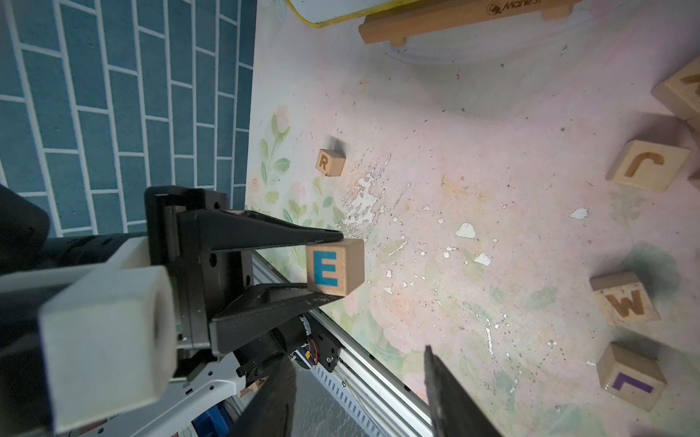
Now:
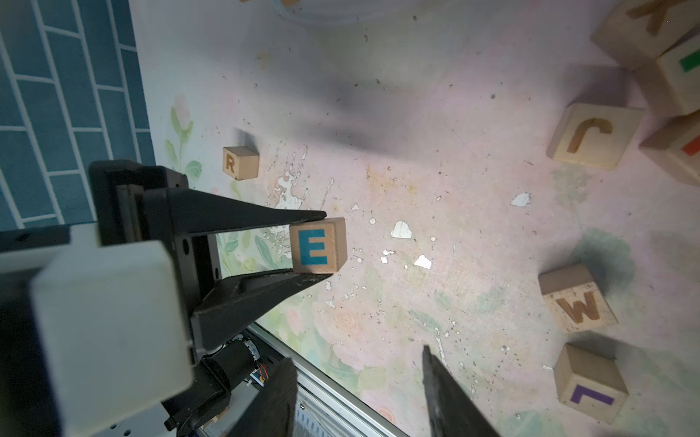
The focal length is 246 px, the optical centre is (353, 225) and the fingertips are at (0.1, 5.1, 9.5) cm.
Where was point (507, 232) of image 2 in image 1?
[564, 240]
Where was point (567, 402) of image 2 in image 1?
[609, 388]
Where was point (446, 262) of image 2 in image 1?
[504, 261]
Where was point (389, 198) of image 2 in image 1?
[459, 202]
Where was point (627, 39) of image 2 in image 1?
[680, 98]
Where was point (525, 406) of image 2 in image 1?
[566, 399]
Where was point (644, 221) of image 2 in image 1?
[690, 240]
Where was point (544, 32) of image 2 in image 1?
[611, 85]
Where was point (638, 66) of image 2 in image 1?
[689, 117]
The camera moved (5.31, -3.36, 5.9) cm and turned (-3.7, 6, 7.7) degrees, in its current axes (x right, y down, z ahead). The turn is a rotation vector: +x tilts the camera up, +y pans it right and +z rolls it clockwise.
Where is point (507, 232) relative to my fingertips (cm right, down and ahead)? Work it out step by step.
Match in image 1: (564, 240)
Lens distortion: small
Corrected for the turn = (564, 240) rotated by (3.7, -6, -7.7) degrees = (522, 199)
Shift in y = 199 − 232 = -33 px
Pixels from centre = 199 − 225 = -26 px
Depth = (focal length × move down − pixels from centre × move ahead) / shift = (246 × (-3.36) − (-26) × 5.9) / (-33) = (-826.56 − (-153.4)) / (-33) = -673.16 / (-33) = 20.4 cm
Right of the camera = (x − centre x) × depth / focal length = (507 − 353) × 20.4 / 246 = 12.8 cm
Down from the camera = (y − centre y) × depth / focal length = (232 − 225) × 20.4 / 246 = 0.6 cm
From the fingertips = (right, down, depth) − fingertips = (12.8, 0.6, 20.4) − (0.1, 5.1, 9.5) = (12.7, -4.5, 10.9) cm
Is that point where the fingertips would close? no
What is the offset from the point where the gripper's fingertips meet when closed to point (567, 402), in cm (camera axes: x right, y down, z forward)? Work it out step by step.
Match in image 1: (609, 388)
Lens distortion: small
Corrected for the turn = (609, 388) rotated by (3.7, -6, -7.7) degrees = (569, 323)
Shift in y = 323 − 402 = -79 px
Pixels from centre = 323 − 225 = 98 px
Depth = (focal length × move down − pixels from centre × move ahead) / shift = (246 × (-3.36) − 98 × 5.9) / (-79) = (-826.56 − 578.2) / (-79) = -1404.76 / (-79) = 17.8 cm
Right of the camera ≈ 15.5 cm
Down from the camera ≈ 12.0 cm
From the fingertips = (right, down, depth) − fingertips = (15.5, 12.0, 17.8) − (0.1, 5.1, 9.5) = (15.4, 6.9, 8.3) cm
Is that point where the fingertips would close? no
